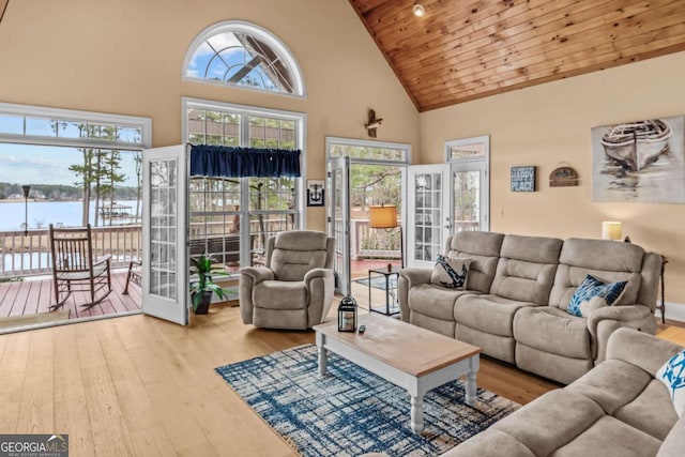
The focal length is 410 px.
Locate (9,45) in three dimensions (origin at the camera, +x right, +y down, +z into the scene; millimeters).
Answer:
(-3325, -1825, 4117)

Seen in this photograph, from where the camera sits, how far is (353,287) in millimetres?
6559

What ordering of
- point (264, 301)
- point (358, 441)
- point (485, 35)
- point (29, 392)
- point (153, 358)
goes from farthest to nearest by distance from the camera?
point (485, 35) → point (264, 301) → point (153, 358) → point (29, 392) → point (358, 441)

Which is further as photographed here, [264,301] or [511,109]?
[511,109]

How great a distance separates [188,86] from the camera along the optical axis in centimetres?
515

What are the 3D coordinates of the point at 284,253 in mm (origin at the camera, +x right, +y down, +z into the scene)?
(-692, 292, 4898)

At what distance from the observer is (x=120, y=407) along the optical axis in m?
2.74

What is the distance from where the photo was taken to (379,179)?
35.0 feet

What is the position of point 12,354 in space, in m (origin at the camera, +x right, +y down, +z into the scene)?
(-2.90, 1.11, 3.62)

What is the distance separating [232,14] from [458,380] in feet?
16.8

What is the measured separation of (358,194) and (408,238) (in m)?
3.59

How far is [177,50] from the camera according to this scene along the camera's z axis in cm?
504

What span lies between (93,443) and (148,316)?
2651 mm

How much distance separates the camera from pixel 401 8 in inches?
234

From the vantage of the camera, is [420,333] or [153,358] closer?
[420,333]

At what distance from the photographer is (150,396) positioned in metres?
2.89

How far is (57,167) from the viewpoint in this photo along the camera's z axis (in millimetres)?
7086

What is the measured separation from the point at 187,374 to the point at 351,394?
1331mm

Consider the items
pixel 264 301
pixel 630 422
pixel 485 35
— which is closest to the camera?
pixel 630 422

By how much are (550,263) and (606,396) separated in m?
2.05

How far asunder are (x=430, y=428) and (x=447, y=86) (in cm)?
563

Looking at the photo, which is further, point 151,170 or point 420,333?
point 151,170

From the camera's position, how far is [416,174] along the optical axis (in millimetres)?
7297
